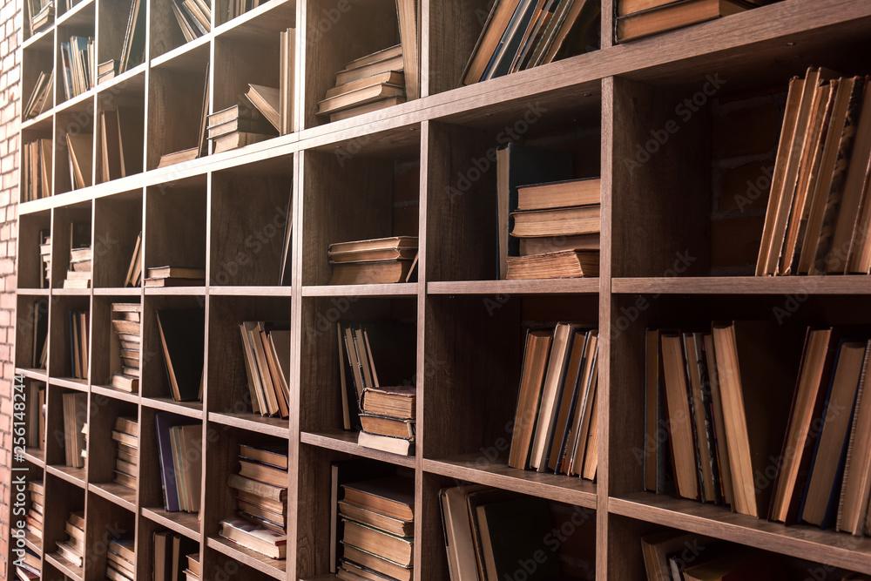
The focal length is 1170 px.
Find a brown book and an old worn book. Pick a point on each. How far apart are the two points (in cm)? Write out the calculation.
Brown book: pixel (529, 395), depth ≈ 178.0 cm
Old worn book: pixel (554, 265), depth ≈ 171.6 cm
Offset in the image plane ≈ 20.0 cm
Depth offset = 178.0 - 171.6 = 6.4 cm
Distance = √(offset in the image plane² + depth offset²) = √(20.0² + 6.4²) = 21.0 cm
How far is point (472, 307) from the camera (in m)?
1.94
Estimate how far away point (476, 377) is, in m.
1.93
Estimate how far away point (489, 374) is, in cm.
195.2
